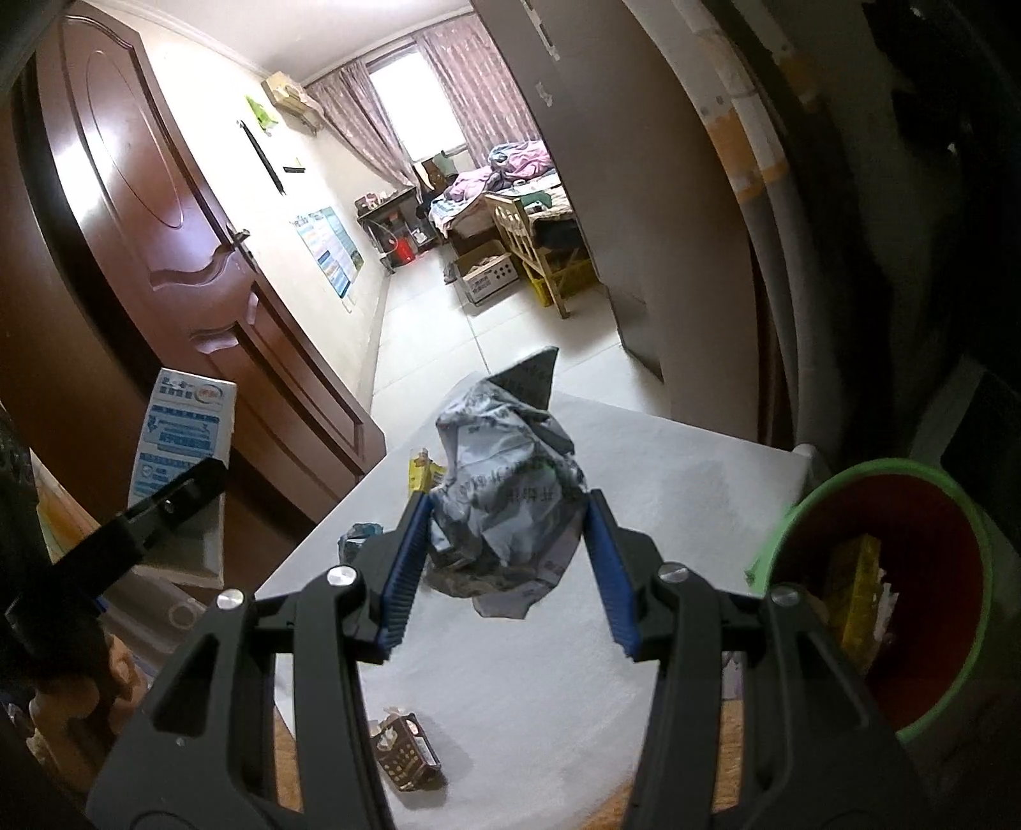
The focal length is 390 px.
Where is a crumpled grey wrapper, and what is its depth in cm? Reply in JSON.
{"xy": [507, 505], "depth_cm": 10.5}
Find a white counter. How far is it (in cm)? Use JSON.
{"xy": [669, 473], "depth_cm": 37.0}
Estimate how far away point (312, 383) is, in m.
1.117
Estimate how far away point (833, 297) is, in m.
0.227
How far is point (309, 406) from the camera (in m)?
0.996
